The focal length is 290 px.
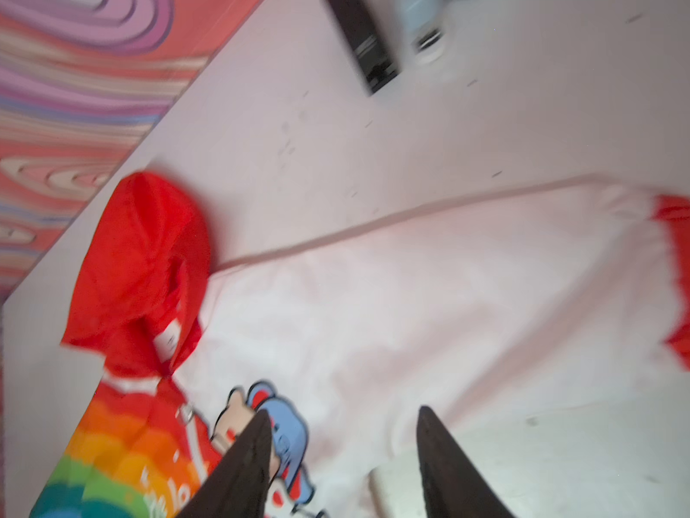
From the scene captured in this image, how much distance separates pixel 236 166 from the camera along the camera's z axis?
1.102 ft

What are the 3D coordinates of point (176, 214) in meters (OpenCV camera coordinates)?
(-0.197, -0.048, 0.342)

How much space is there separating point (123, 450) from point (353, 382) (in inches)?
12.85

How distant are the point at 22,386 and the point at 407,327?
717 mm

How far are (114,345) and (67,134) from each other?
0.973 ft

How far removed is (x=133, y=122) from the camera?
1.451 ft

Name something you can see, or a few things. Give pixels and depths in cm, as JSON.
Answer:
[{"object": "white sleeve", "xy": [461, 292], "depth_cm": 20.6}]

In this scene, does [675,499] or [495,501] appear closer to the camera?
[495,501]

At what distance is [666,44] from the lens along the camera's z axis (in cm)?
17.1

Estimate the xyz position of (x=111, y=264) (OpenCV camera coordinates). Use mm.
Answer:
(-290, 6, 365)

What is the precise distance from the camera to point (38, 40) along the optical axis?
33.2 centimetres

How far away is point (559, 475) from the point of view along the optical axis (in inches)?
6.69

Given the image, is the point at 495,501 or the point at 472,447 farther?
the point at 472,447

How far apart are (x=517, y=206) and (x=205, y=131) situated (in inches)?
14.30

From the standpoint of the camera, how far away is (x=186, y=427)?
0.315 meters

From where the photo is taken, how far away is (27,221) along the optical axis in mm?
517

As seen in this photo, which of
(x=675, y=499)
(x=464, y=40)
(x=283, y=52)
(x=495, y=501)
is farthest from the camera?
(x=283, y=52)

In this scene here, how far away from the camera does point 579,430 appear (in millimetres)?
168
